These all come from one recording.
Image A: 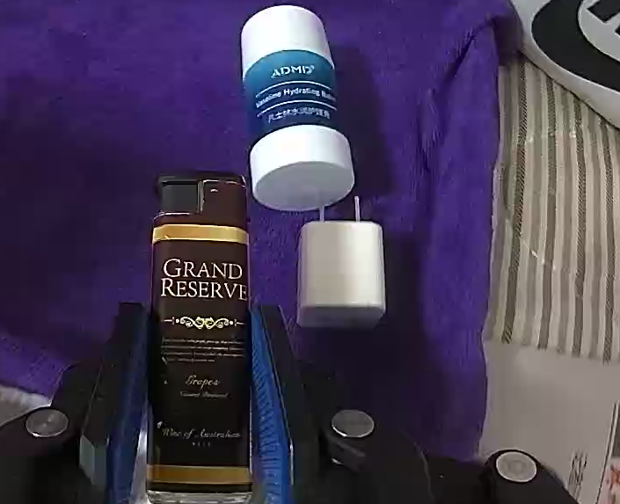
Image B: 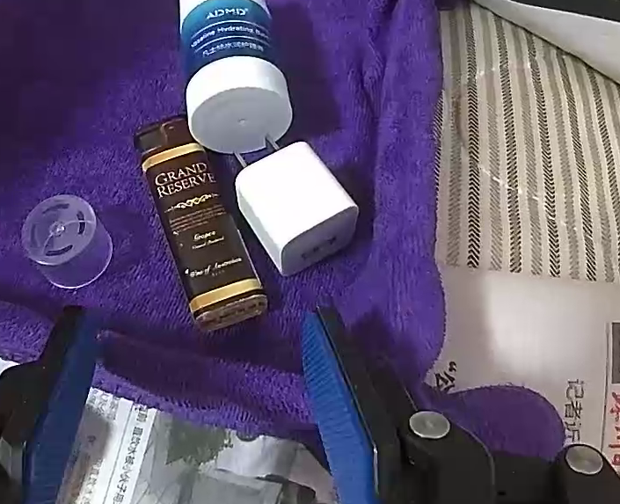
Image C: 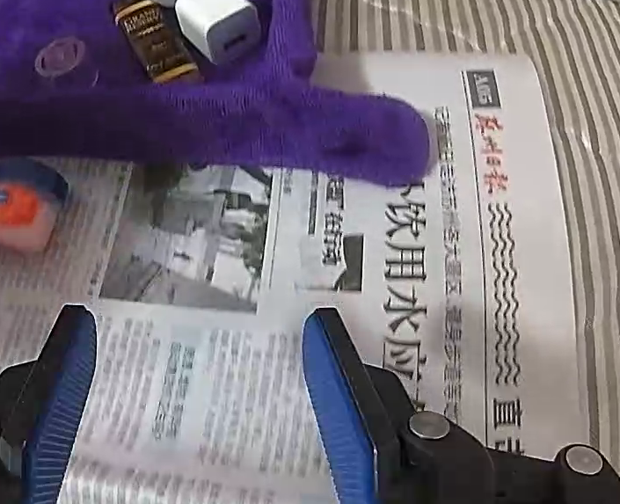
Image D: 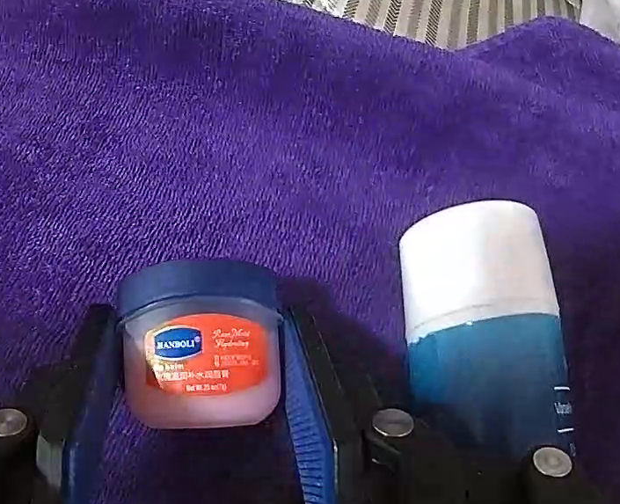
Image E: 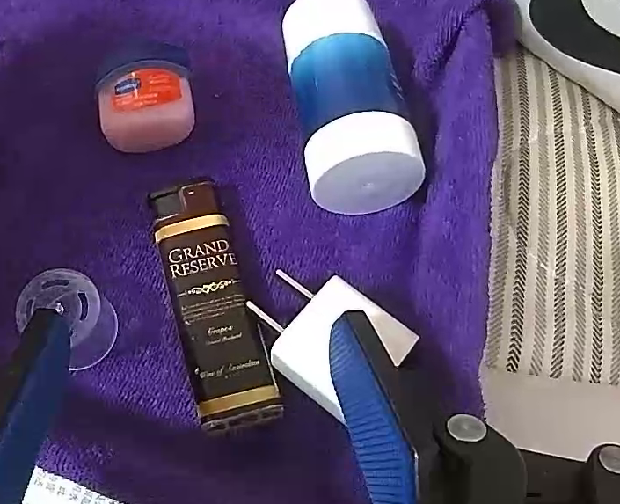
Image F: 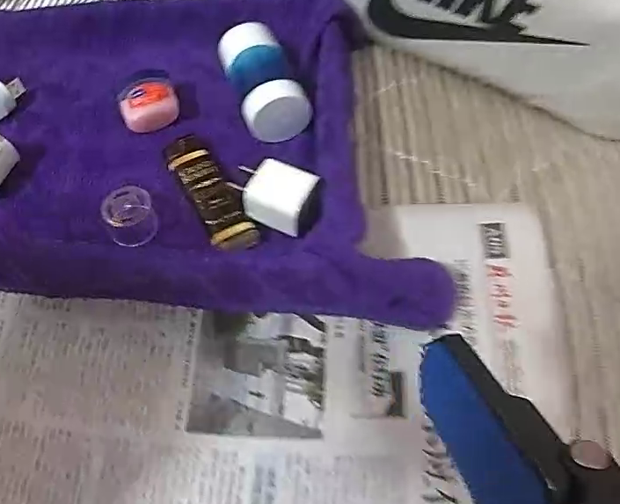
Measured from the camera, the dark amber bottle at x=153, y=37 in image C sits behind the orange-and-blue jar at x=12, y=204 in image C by 0.041 m.
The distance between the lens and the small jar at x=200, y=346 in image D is 0.107 m.
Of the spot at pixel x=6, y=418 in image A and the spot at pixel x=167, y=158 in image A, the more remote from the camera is the spot at pixel x=167, y=158 in image A.
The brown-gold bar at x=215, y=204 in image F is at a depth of 0.275 m.
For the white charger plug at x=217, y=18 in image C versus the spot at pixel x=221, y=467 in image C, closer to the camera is the spot at pixel x=221, y=467 in image C.
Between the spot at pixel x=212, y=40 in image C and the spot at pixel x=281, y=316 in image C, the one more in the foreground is the spot at pixel x=281, y=316 in image C.
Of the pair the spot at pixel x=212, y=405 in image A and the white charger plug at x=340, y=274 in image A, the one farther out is the white charger plug at x=340, y=274 in image A.
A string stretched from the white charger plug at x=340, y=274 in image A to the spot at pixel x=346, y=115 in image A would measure 0.082 m.
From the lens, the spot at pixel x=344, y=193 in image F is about 0.255 m away.
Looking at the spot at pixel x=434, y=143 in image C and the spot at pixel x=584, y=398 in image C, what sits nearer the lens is the spot at pixel x=584, y=398 in image C.
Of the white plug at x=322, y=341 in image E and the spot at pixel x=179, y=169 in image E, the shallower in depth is the white plug at x=322, y=341 in image E.
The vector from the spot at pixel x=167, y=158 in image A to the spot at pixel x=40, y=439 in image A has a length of 0.155 m.
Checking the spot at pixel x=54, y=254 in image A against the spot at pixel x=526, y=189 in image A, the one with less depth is the spot at pixel x=54, y=254 in image A.
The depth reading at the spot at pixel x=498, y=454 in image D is 0.097 m.
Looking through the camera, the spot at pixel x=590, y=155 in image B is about 0.205 m away.
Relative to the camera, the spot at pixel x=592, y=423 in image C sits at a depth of 0.166 m.
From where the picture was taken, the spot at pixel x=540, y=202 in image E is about 0.189 m away.
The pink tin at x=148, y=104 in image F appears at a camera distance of 0.300 m.
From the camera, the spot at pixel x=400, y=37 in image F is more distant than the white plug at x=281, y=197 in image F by 0.079 m.
